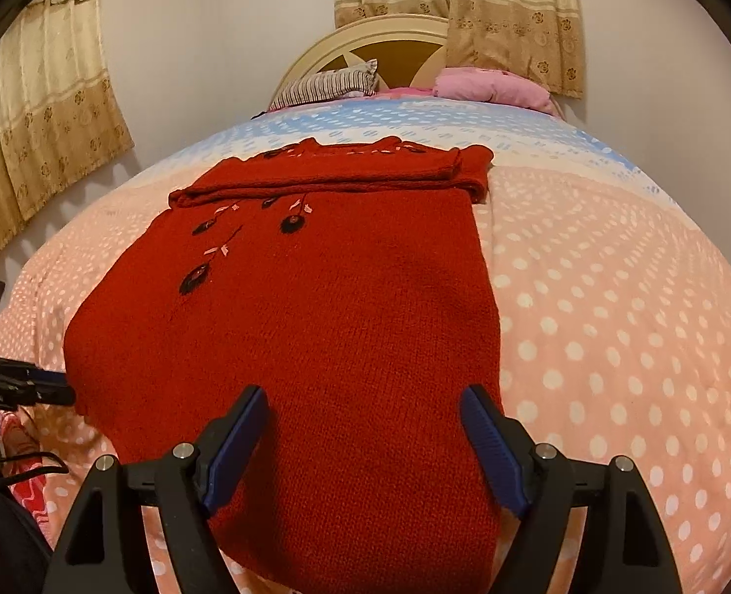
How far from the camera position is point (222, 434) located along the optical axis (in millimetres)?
76

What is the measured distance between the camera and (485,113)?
2.416ft

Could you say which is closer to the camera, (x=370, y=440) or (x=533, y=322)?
(x=370, y=440)

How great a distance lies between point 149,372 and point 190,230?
0.169 metres

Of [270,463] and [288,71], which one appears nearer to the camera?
[270,463]

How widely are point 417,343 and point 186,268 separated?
0.182 metres

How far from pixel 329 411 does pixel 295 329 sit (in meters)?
0.049

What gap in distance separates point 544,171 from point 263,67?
7.329ft

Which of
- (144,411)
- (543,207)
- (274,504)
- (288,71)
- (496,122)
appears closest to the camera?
(274,504)

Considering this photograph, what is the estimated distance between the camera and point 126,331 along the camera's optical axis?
0.164 meters

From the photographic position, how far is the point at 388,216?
21.4cm

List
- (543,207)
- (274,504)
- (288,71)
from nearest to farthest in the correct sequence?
(274,504)
(543,207)
(288,71)

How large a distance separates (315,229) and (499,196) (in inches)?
6.57

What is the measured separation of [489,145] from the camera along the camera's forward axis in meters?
0.428

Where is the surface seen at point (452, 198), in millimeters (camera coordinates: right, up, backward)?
(69, 79, -227)

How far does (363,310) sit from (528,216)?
164 mm

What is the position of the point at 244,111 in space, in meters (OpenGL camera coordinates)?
(-0.951, 1.480, -1.932)

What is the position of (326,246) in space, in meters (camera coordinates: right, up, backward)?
(-0.026, 0.033, -0.196)

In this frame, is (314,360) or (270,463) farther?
(314,360)

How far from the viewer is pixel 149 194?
1.597ft

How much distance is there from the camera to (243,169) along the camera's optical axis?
1.137ft

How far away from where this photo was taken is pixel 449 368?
11.9 centimetres

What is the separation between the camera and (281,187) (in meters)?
0.288
